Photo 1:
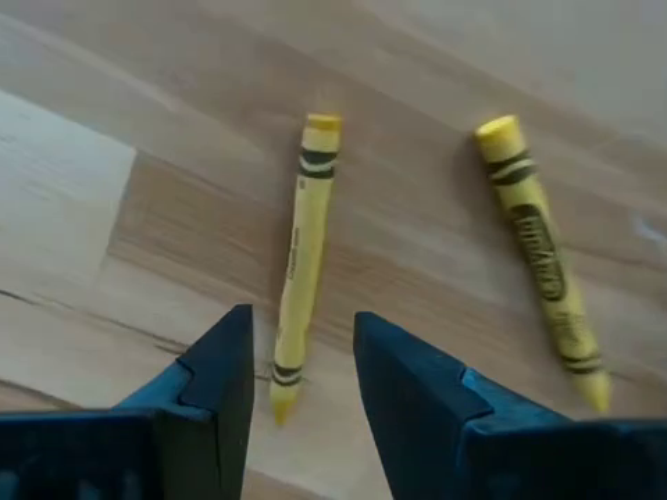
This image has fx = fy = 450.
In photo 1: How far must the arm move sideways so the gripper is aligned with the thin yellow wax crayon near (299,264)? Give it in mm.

3mm to the left

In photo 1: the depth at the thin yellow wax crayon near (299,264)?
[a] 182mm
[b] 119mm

[b]

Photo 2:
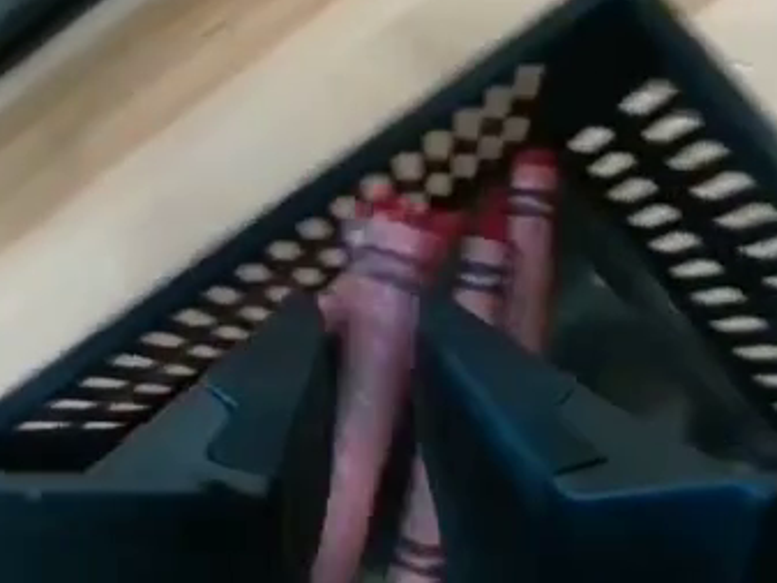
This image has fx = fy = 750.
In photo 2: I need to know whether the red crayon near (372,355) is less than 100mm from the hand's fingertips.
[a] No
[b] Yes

[b]

